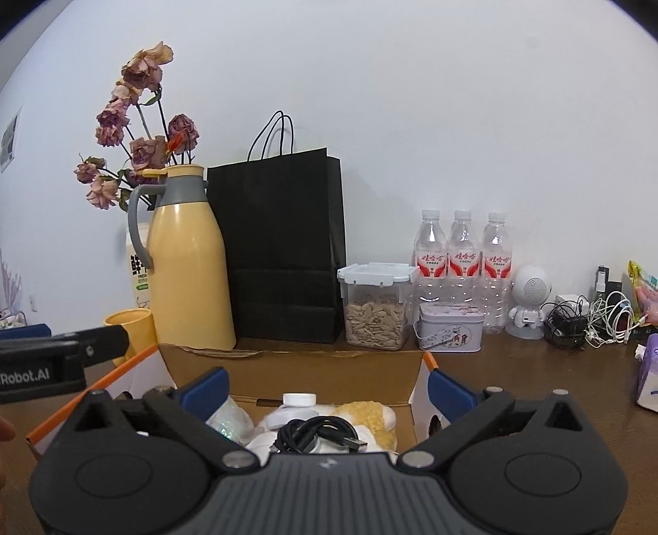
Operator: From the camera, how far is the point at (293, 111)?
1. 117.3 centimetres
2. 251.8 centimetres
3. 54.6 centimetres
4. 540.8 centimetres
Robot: 3.
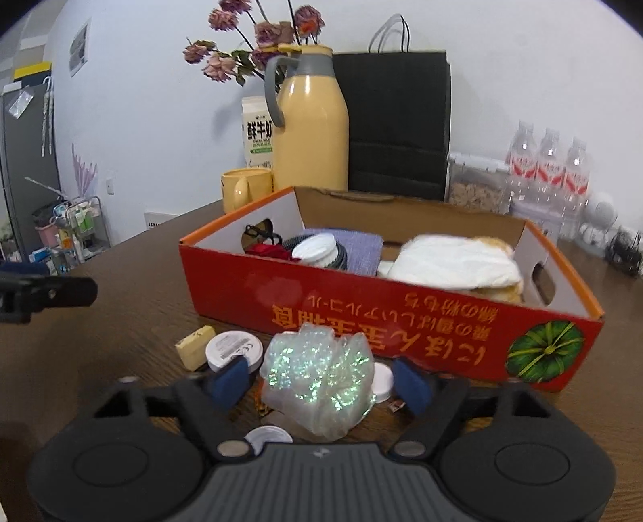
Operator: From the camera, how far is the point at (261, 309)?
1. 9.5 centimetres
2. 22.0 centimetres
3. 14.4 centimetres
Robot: 2.
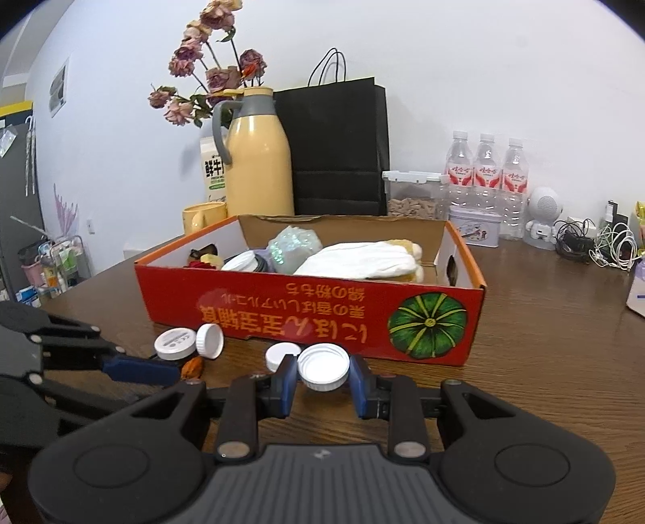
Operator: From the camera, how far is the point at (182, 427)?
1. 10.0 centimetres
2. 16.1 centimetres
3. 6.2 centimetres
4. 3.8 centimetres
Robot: 3.
